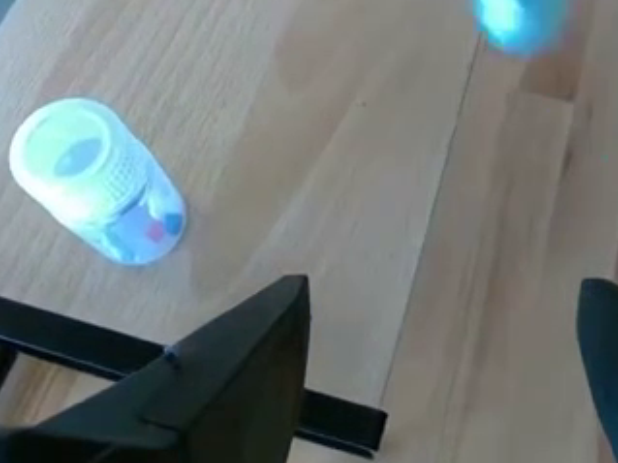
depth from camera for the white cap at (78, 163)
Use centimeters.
17cm

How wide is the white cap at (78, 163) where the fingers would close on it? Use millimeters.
33mm

